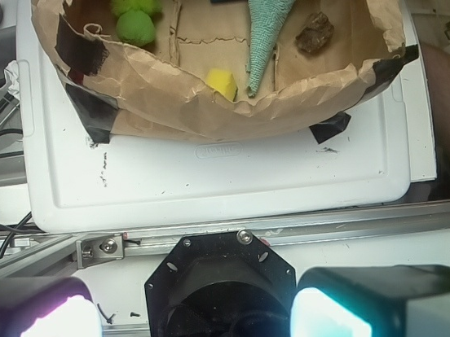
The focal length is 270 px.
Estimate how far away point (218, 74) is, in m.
0.261
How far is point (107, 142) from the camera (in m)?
0.325
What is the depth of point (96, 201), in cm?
32.9
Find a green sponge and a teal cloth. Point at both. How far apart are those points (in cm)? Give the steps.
Green sponge: pixel (135, 28), depth: about 25.6 cm
Teal cloth: pixel (269, 14), depth: about 24.8 cm
Gap across the image: about 13.0 cm
Depth gap = 25.6 - 24.8 = 0.8 cm
Total distance = sqrt(gap across the image^2 + depth gap^2) = sqrt(13.0^2 + 0.8^2) = 13.0 cm
